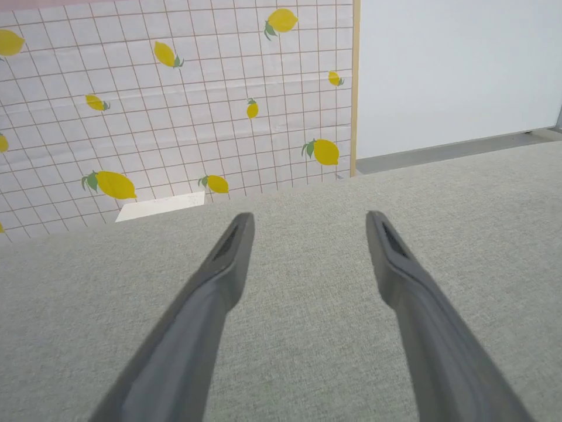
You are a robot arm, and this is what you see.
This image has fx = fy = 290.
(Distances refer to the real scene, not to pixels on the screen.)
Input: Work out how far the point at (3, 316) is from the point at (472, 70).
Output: approx. 138.1 cm
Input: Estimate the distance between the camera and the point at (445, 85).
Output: approx. 101.7 cm
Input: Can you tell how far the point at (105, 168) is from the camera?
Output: approx. 76.2 cm
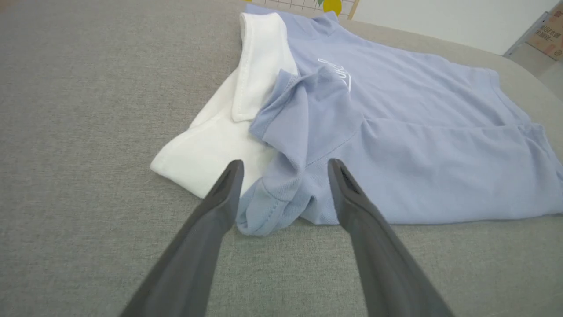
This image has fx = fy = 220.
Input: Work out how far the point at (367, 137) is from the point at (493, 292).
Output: approx. 18.6 cm
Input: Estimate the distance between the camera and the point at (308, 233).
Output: approx. 17.2 cm
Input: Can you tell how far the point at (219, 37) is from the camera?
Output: approx. 27.3 cm
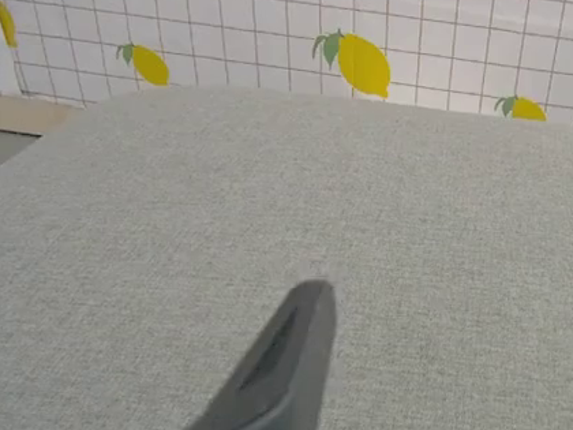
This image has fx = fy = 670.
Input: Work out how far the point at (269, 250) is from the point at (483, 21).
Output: approx. 72.0 cm
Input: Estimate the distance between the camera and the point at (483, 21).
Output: approx. 92.5 cm
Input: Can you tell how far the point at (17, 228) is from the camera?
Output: approx. 37.7 cm
